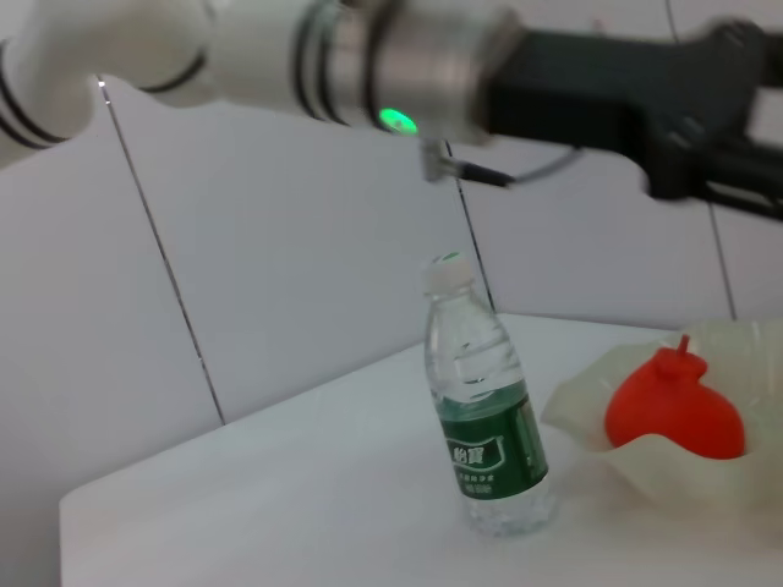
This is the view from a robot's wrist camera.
[request] How wide is the bottle from the gripper's point of view?
[reply] For the bottle, the width is 5.8 centimetres.
[request] Give me the range from the camera to the bottle.
[reply] The bottle sits 44.9 centimetres from the camera.
[request] Give me the longest visible dimension of the bottle.
[reply] Physically, the bottle is about 17.9 centimetres in length.
[request] What distance is there between the bottle at x=486, y=417 and the pale fruit plate at x=649, y=478?
[reply] A straight line from the bottle to the pale fruit plate would be 9.8 centimetres long.
